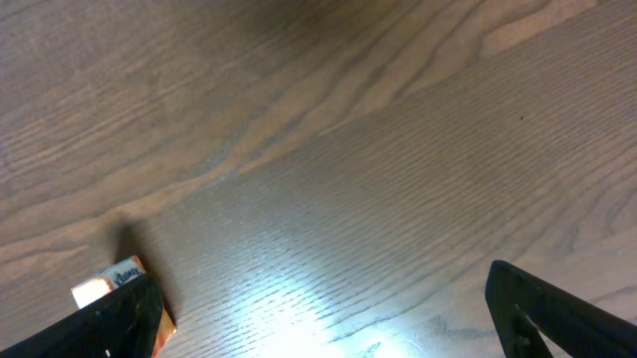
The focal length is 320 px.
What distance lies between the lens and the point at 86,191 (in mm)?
269

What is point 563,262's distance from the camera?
0.892 ft

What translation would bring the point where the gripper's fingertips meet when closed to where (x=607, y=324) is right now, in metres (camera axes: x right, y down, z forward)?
(0.054, -0.008, -0.036)

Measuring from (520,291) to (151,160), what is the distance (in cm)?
26.8

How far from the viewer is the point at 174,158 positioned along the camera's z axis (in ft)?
0.876

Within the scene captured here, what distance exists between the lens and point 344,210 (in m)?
0.270

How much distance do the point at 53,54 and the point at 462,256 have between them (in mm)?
377

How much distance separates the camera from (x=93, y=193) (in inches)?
10.58

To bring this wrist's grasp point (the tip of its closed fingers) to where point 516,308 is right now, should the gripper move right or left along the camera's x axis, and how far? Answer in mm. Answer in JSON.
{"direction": "right", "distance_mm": 51}

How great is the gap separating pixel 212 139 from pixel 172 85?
2.16 inches

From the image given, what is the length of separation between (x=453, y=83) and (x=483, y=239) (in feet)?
0.436

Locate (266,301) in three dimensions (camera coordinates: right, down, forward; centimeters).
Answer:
(-4.2, 10.6, 27.5)

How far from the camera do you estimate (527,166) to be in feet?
0.876

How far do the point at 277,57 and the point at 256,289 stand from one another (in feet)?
0.639

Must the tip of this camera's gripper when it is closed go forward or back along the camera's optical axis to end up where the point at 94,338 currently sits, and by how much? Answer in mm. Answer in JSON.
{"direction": "back", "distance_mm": 26}

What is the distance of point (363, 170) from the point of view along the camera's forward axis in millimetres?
268

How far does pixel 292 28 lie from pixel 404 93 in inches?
4.16

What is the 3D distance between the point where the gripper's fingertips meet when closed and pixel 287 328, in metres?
0.207

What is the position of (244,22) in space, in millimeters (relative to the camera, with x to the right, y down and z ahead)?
(-58, -126, 260)

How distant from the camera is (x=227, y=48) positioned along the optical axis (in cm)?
26.1

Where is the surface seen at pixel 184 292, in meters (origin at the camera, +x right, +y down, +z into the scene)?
(-0.112, 0.099, 0.275)

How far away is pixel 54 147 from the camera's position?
10.48 inches
